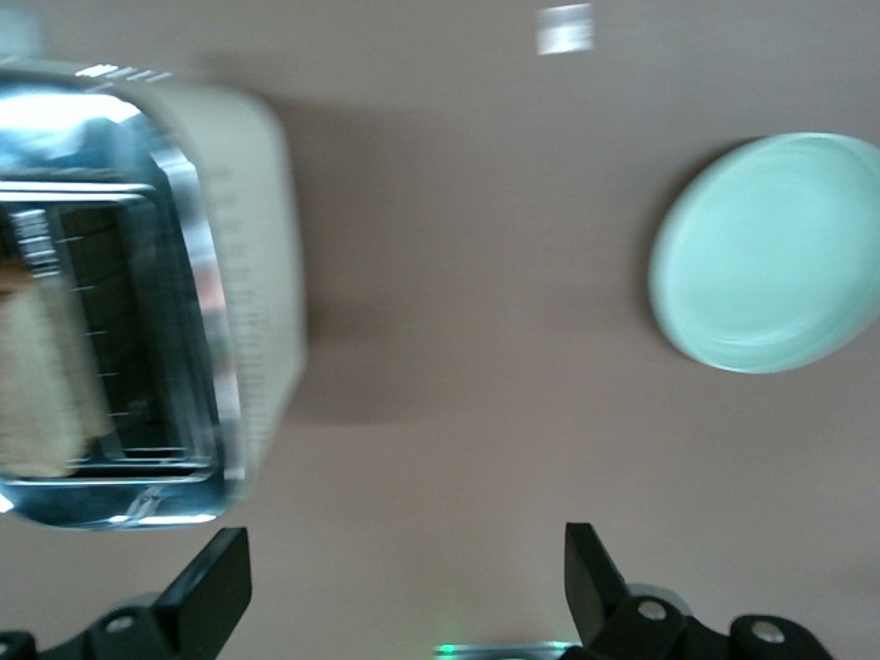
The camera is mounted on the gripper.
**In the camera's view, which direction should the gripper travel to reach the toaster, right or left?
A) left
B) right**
A

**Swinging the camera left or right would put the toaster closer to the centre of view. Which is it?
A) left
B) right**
A

